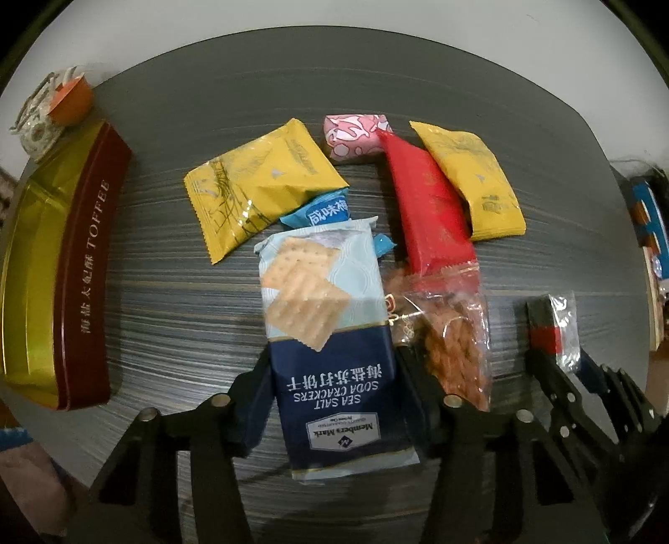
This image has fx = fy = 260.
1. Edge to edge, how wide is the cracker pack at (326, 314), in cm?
4.9 centimeters.
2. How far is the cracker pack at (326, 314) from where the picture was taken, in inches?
4.1 inches.
